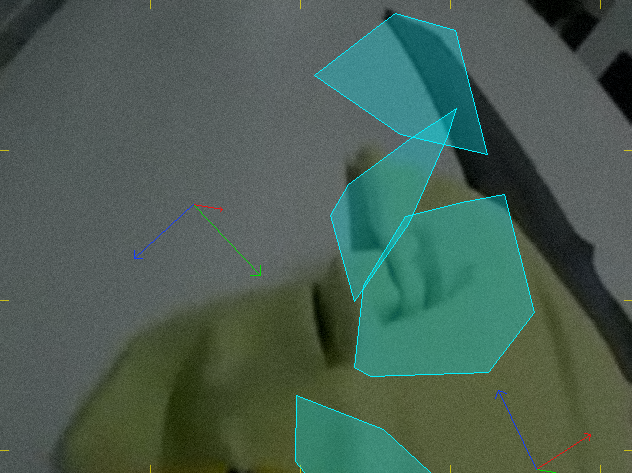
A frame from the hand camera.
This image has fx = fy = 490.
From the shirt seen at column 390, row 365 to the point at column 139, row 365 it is 82mm.
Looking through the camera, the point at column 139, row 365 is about 142mm away.
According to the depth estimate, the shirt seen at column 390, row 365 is 158mm from the camera.
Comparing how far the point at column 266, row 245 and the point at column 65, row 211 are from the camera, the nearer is the point at column 65, row 211.
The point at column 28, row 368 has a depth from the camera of 128mm.
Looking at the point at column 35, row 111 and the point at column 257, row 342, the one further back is the point at column 35, row 111.
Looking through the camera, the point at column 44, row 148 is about 180mm away.
